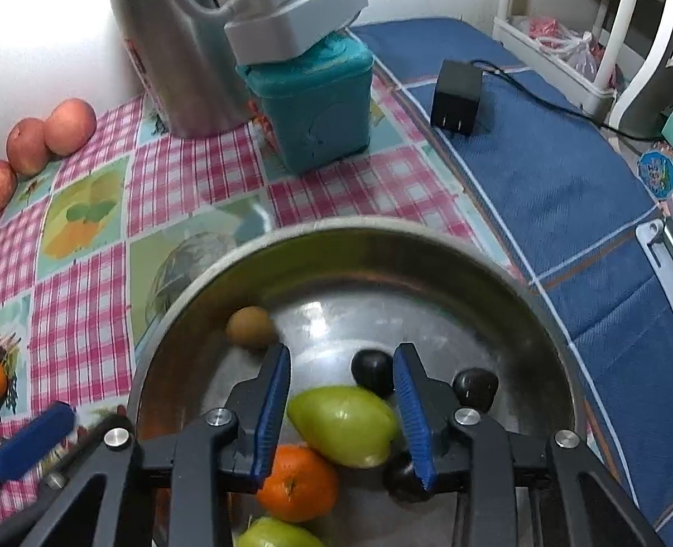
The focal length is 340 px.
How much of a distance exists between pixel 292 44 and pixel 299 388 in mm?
193

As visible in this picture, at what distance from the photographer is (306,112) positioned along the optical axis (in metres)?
0.199

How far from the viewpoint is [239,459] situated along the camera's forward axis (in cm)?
6.8

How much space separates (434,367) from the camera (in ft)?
0.585

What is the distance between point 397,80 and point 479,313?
0.251 meters

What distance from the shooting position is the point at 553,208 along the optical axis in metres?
0.219

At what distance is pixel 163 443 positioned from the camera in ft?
0.232

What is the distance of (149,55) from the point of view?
0.205 m

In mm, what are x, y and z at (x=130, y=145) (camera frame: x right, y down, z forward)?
(-219, -134, 299)

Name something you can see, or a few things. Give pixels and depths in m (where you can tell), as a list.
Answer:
- black power adapter [455, 97]: 0.231 m
- stand [669, 283]
- steel bowl [452, 267]: 0.177 m
- teal box [313, 105]: 0.196 m
- kiwi [251, 326]: 0.173 m

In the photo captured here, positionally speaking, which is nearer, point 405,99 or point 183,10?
point 183,10

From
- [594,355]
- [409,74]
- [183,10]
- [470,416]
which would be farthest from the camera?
[409,74]

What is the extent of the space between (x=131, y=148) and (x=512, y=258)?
0.364m

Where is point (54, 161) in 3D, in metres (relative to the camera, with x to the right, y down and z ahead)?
(-0.368, -0.143, 0.316)

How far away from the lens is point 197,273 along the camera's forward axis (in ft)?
0.720

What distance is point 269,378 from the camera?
0.096 metres

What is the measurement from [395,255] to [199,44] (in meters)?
0.224

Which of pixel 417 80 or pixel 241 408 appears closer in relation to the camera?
pixel 241 408
